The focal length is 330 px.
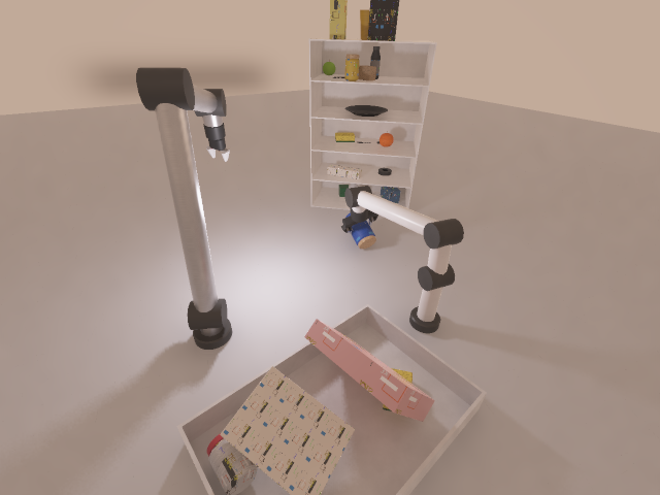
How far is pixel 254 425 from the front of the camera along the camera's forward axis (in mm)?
662

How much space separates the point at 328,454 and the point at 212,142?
3.430ft

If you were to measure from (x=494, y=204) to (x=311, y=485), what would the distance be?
5.576 feet

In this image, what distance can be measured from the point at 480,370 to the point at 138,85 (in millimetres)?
1106

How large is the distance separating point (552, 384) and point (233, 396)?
854 millimetres

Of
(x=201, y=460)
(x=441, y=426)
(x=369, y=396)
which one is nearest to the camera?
(x=201, y=460)

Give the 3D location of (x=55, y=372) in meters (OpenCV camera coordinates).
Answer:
(-0.757, 0.345, 0.900)

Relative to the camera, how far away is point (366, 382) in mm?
695

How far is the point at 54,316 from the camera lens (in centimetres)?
107.4

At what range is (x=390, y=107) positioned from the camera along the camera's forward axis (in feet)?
5.527

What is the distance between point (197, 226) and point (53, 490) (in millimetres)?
622

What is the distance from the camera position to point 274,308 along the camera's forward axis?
1123 millimetres

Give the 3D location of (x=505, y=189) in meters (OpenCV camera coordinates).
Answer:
(1.091, -0.362, 2.029)

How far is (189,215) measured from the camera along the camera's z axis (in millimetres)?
810

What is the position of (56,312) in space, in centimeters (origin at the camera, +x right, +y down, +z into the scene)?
(-90.9, 21.7, 108.6)

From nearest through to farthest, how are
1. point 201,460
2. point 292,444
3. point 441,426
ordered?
point 292,444, point 201,460, point 441,426

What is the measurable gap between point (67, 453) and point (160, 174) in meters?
1.735

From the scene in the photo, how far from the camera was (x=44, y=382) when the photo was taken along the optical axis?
2.875ft

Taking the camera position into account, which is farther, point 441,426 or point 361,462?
point 441,426

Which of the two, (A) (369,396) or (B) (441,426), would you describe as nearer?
(B) (441,426)

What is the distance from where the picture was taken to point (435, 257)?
91.6cm

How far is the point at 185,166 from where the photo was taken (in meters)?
0.767
